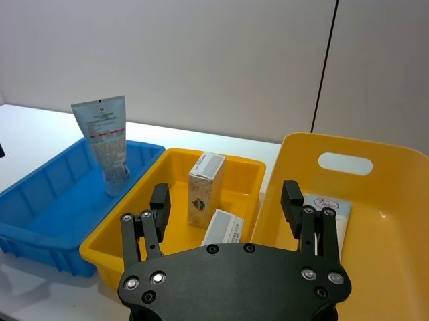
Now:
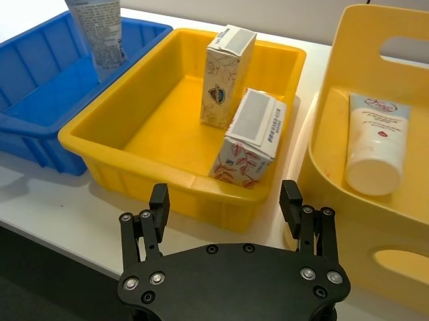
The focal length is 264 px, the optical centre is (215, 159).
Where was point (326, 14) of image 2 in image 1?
[285, 124]
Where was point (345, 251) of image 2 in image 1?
out of view
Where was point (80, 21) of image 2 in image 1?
[96, 154]
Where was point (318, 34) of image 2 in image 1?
[281, 138]
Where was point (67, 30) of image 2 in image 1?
[83, 152]
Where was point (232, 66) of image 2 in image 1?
[207, 186]
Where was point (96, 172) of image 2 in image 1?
[105, 276]
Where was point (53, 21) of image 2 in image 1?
[73, 148]
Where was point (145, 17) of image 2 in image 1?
[143, 129]
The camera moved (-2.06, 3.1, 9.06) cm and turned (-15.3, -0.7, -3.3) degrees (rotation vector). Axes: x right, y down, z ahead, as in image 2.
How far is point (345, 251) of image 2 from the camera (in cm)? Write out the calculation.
Match in image 1: out of view, so can't triangulate
Depth by eye ≈ 17.3 cm
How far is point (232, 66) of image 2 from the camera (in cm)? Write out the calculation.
Match in image 1: (207, 186)
Lens distortion: small
Corrected for the turn = (207, 186) rotated by (15.3, 0.7, 3.3) degrees = (211, 115)
Disparity in y = 115 − 66 = 49 px
Pixels from centre = 115 − 159 = -44 px
Depth = (focal length × move down − pixels from centre × move ahead) / disparity = (264 × 3.1 − (-44) × 9.06) / 49 = (818.4 − (-398.64)) / 49 = 1217.04 / 49 = 24.8 cm
